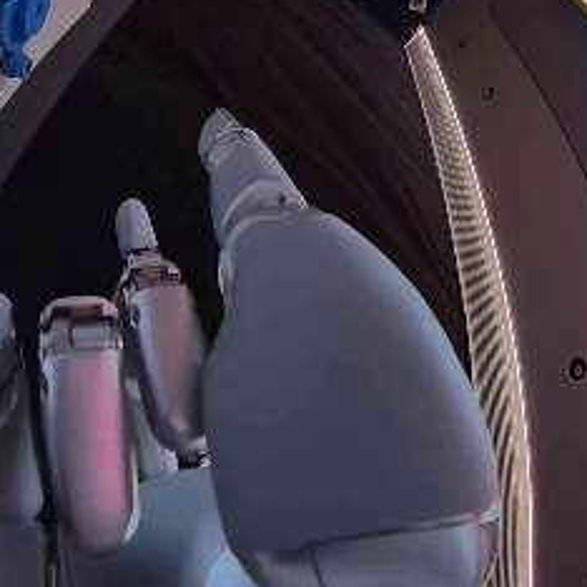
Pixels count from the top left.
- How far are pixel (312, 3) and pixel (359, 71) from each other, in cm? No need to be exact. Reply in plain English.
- distance from pixel (312, 3) to pixel (359, 71) is roughly 46 centimetres
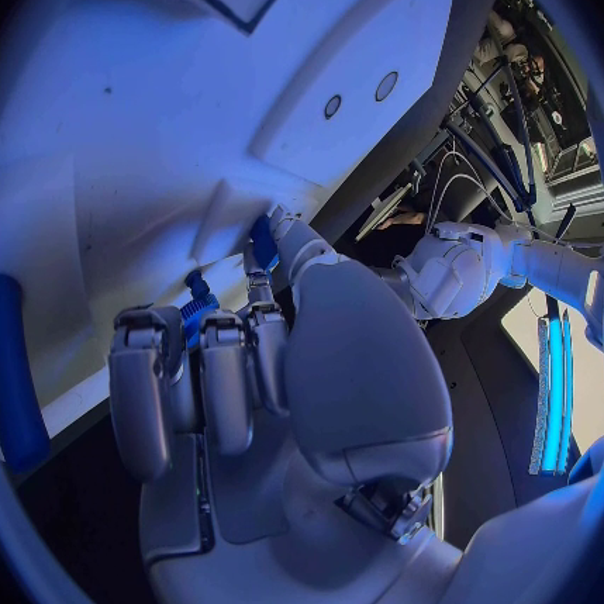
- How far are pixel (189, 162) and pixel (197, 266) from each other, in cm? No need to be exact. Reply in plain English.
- distance from pixel (189, 162) to pixel (197, 266) is roughly 7 centimetres
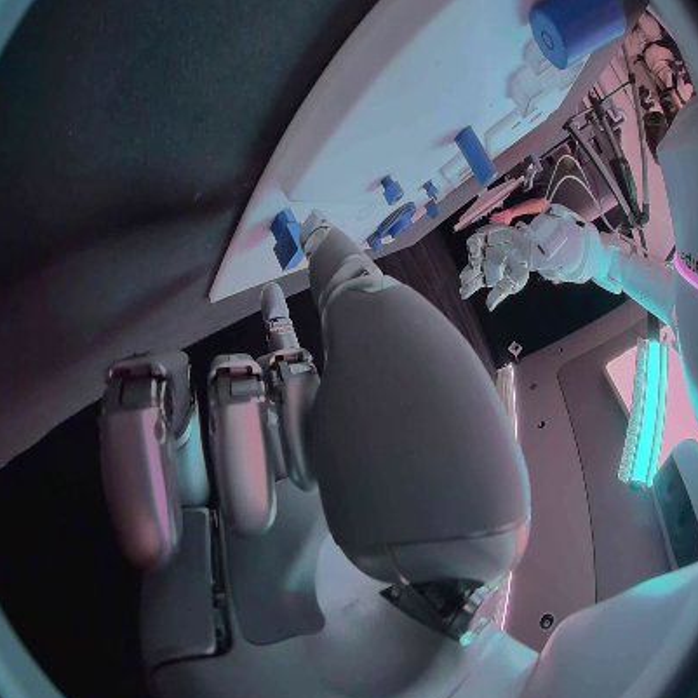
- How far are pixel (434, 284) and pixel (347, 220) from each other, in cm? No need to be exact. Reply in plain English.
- distance from pixel (434, 284) to pixel (347, 220) is roughly 172 centimetres
